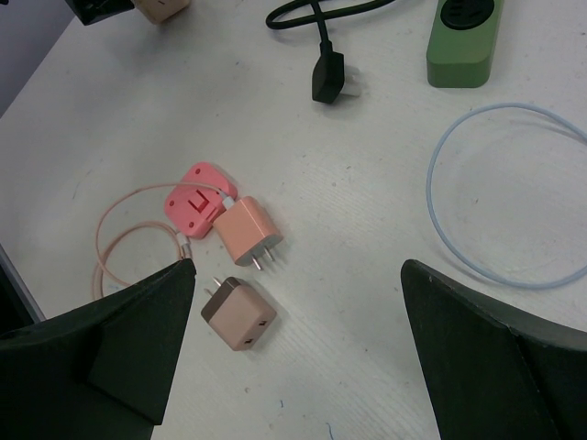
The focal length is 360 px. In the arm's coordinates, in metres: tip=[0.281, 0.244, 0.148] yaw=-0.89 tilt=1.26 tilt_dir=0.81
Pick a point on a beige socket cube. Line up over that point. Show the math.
Beige socket cube: pixel (237, 312)
Going straight down, the gripper lands at: (368, 309)
Gap right in the image ≈ -0.094 m
Gap up in the image ≈ 0.000 m
Image right, in the arm's axes = (cos(yaw), sin(yaw)) = (cos(-0.89), sin(-0.89)) = (0.629, -0.777)
Image up, in the arm's axes = (-sin(yaw), cos(yaw)) = (0.777, 0.629)
Move = gap right × image right + gap up × image up = -0.094 × (0.629, -0.777) + 0.000 × (0.777, 0.629) = (-0.059, 0.073) m
Target = tip + move = (0.281, 0.244) + (-0.059, 0.073) = (0.222, 0.317) m
Length of the move = √((-0.059)² + 0.073²) = 0.094 m
Lined up before the move (within 0.02 m)? 0.094 ≥ 0.02, so no
